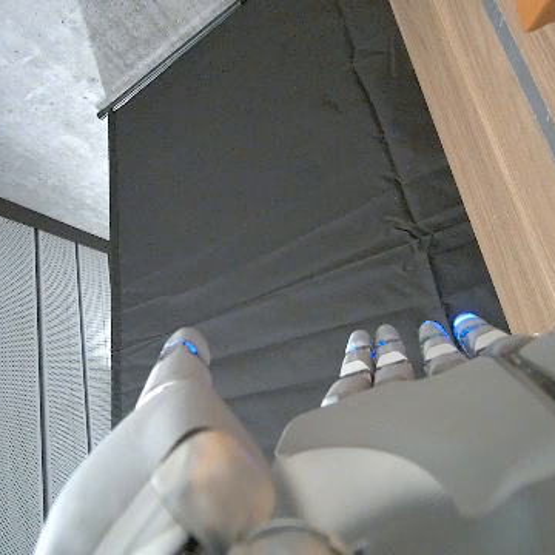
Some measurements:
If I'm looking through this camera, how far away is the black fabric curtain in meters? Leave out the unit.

0.744

